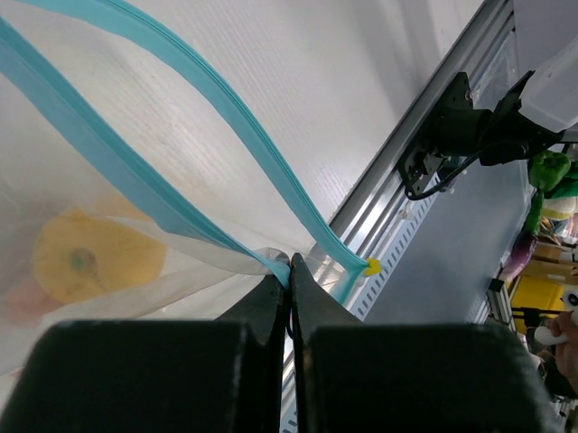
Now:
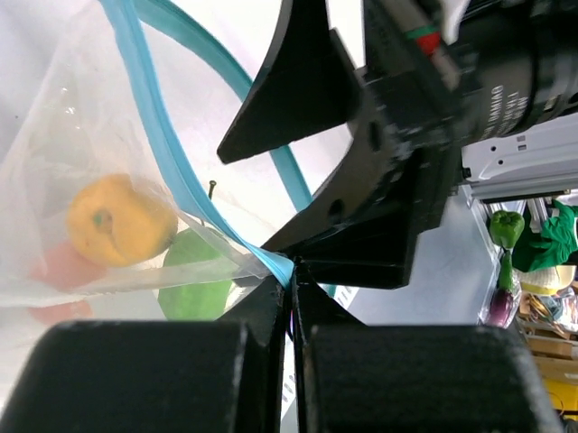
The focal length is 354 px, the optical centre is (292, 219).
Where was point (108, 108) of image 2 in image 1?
[141, 110]
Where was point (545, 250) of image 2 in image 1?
[574, 180]
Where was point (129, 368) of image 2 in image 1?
on the gripper
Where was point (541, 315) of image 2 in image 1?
[544, 228]
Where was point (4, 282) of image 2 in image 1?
hidden
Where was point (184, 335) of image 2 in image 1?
on the gripper
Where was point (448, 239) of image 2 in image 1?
[489, 189]
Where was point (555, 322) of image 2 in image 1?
[555, 235]
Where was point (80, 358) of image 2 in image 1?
on the gripper
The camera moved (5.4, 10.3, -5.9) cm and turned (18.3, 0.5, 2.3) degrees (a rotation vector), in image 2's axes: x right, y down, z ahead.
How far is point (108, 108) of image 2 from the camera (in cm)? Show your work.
Match in image 1: (141, 110)
Lens distortion: small
Without the rotation = (141, 110) rotated by (-18.3, -0.5, -2.3) degrees = (142, 232)
Shift in y = 232 - 108 = 124 px
Pixels from centre = 232 - 219 = 13 px
Depth = (focal length * move down - pixels from centre * move ahead) / shift = (354 * 10.3 - 13 * (-5.9)) / 124 = (3646.2 - (-76.7)) / 124 = 3722.9 / 124 = 30.0 cm
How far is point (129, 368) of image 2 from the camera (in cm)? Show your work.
Match in image 1: it moves with the camera, so can't triangulate
Depth by eye ~ 3.2 cm
